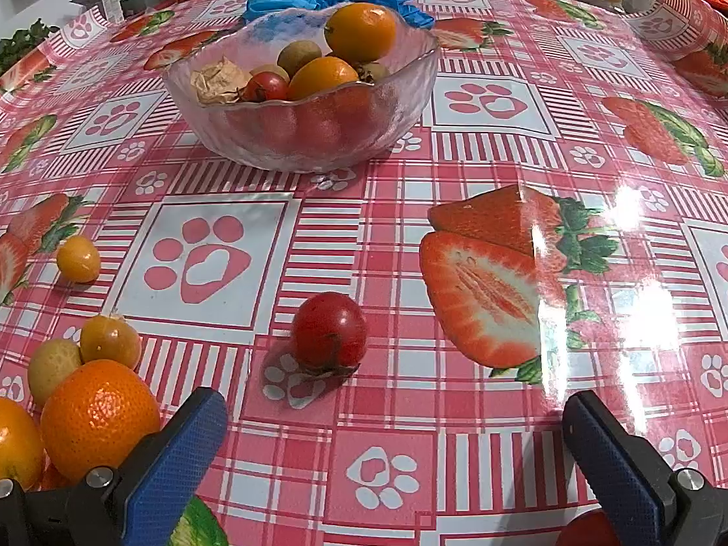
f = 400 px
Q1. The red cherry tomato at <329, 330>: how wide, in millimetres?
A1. 22 mm

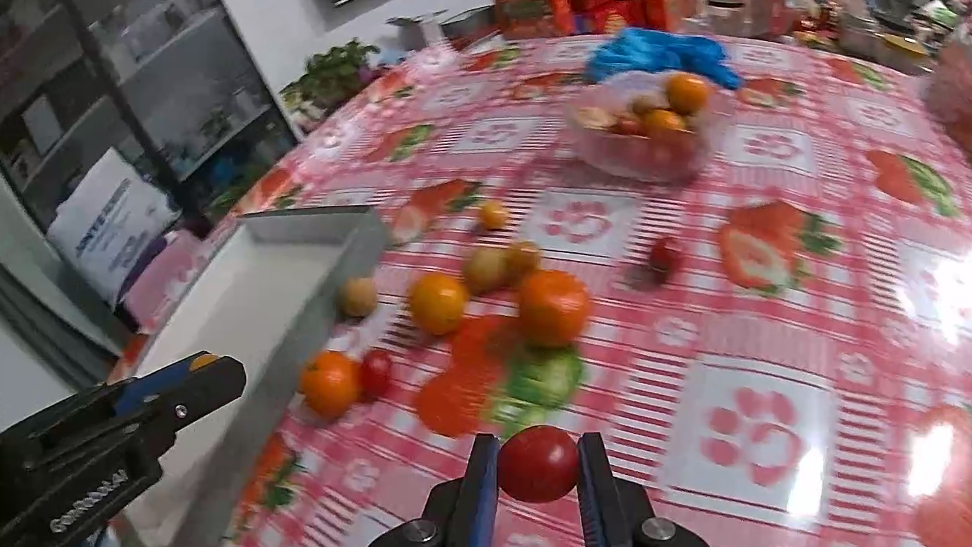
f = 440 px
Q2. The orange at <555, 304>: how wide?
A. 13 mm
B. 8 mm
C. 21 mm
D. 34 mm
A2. D

